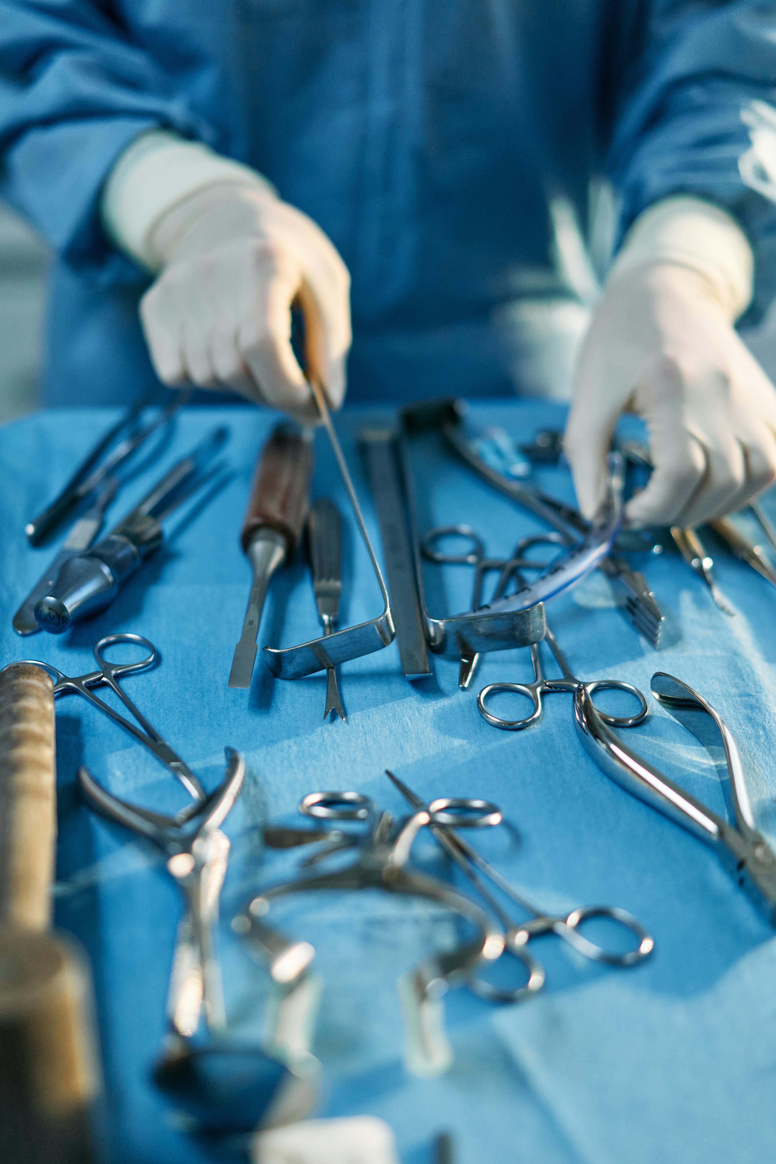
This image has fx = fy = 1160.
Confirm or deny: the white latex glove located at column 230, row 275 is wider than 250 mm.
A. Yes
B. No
B. No
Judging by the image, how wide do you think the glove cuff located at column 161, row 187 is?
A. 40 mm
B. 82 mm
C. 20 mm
B. 82 mm
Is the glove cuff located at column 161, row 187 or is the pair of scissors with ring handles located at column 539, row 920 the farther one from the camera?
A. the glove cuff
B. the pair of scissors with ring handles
A. the glove cuff
